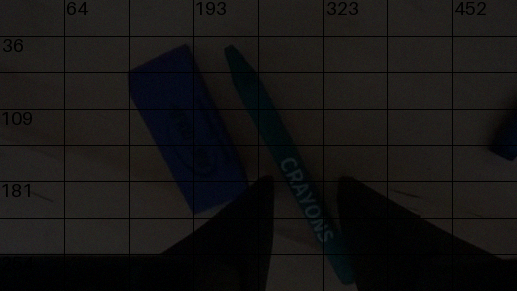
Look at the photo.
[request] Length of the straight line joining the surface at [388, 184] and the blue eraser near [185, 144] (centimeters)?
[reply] roughly 7 centimetres
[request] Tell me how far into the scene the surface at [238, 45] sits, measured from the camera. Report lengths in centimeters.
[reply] roughly 10 centimetres
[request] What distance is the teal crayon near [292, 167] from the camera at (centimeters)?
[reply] roughly 10 centimetres
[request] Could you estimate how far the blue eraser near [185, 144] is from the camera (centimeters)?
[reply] roughly 10 centimetres
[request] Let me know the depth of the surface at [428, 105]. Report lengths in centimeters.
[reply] roughly 10 centimetres
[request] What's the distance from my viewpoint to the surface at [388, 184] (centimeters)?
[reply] roughly 11 centimetres
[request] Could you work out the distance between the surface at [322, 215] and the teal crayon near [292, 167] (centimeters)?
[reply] roughly 2 centimetres
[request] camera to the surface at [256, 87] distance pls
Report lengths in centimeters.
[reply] roughly 10 centimetres
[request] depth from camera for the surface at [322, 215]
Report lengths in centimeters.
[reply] roughly 11 centimetres
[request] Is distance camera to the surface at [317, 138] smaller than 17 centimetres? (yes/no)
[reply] yes
